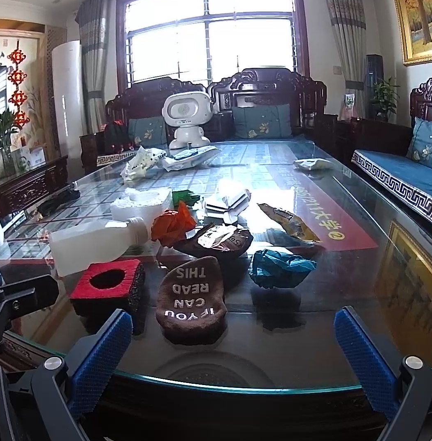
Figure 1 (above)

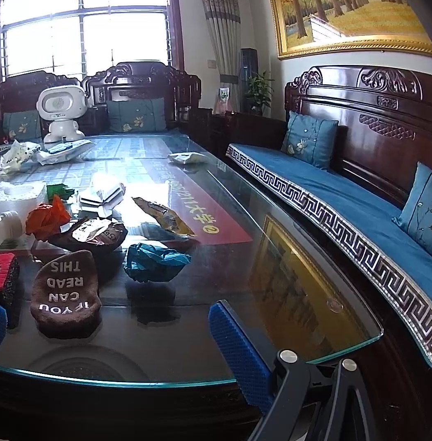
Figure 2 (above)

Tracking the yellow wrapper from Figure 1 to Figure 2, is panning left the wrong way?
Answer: No
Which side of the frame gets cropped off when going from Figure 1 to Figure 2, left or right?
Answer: Left
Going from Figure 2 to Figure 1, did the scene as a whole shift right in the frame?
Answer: Yes
